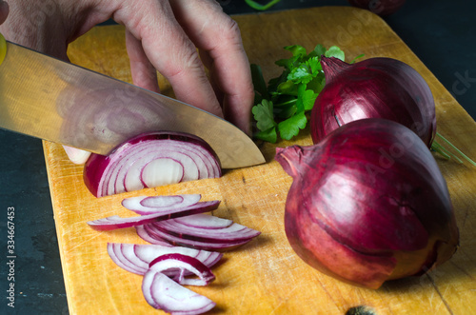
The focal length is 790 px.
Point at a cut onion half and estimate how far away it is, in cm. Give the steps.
Position in the image: (150, 164)
Edges: (83, 175), (214, 152)
Size in the image = sqrt((214 - 83)**2 + (175 - 152)**2) = 133 px
Actual size ~ 7.6 cm
Distance = focal length * actual size / size in the image = 790 * 7.6 / 133 = 45.1 cm
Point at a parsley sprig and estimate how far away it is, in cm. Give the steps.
Position in the image: (289, 92)
Edges: (259, 138), (321, 45)
Size in the image = sqrt((321 - 259)**2 + (138 - 45)**2) = 112 px
Actual size ~ 6.8 cm
Distance = focal length * actual size / size in the image = 790 * 6.8 / 112 = 48.0 cm
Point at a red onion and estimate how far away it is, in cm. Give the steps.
Position in the image: (368, 205)
Edges: (277, 155), (454, 250)
Size in the image = sqrt((454 - 277)**2 + (250 - 155)**2) = 201 px
Actual size ~ 9.5 cm
Distance = focal length * actual size / size in the image = 790 * 9.5 / 201 = 37.3 cm
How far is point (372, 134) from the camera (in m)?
0.379
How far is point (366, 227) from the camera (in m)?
0.366
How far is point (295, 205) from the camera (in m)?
0.382
